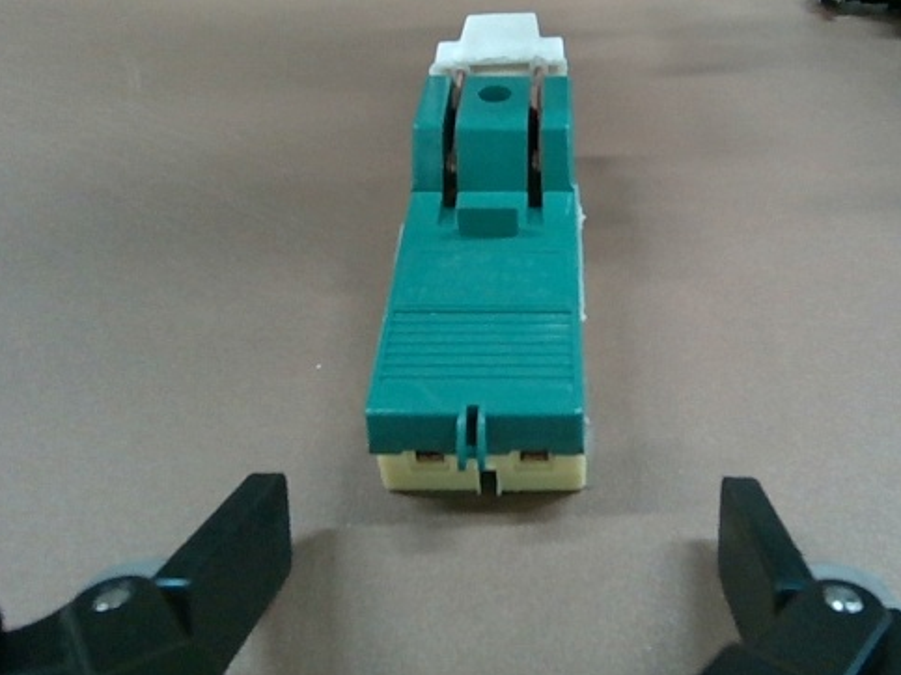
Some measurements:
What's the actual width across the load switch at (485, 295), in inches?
1.7 inches.
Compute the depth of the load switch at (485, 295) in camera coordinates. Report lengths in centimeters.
16.1 centimeters.
